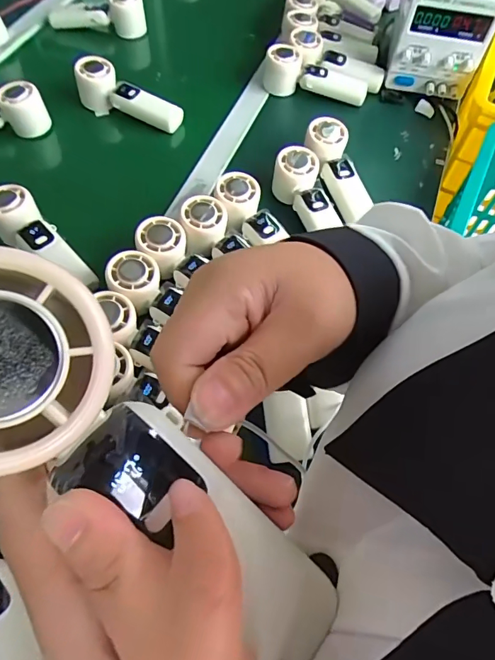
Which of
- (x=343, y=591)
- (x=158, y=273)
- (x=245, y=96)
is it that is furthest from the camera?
(x=245, y=96)

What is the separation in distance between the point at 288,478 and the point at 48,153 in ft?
2.332

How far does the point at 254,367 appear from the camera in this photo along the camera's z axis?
159mm

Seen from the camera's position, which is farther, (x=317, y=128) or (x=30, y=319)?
(x=317, y=128)

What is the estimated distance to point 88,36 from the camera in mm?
810

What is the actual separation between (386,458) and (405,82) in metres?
0.748

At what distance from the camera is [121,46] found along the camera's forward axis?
2.690 feet

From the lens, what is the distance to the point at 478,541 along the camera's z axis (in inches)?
4.90

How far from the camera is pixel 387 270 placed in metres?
0.222

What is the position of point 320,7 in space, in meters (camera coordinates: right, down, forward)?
(0.129, -0.574, 0.795)

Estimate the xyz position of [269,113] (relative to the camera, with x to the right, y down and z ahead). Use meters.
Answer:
(0.038, -0.367, 0.760)

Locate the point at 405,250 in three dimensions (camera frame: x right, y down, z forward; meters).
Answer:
(0.081, -0.041, 0.230)

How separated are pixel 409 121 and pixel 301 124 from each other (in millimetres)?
173

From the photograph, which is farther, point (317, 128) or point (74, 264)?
point (317, 128)

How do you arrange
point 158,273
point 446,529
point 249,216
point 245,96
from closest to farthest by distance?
point 446,529 → point 158,273 → point 249,216 → point 245,96

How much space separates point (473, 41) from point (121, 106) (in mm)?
531

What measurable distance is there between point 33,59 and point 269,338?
0.974 m

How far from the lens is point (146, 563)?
0.115 m

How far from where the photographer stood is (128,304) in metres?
0.463

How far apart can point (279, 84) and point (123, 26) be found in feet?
1.038

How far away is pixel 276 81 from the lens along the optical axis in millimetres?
719

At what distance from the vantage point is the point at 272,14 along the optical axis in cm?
91.2

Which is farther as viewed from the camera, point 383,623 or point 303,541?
point 303,541
